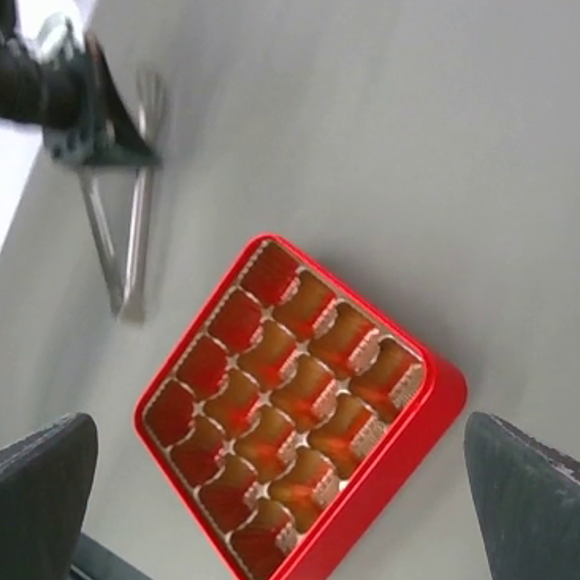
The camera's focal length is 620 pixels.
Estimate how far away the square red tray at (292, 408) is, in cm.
41.0
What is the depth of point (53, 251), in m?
0.719
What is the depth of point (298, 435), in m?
0.394
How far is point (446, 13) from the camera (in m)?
0.479
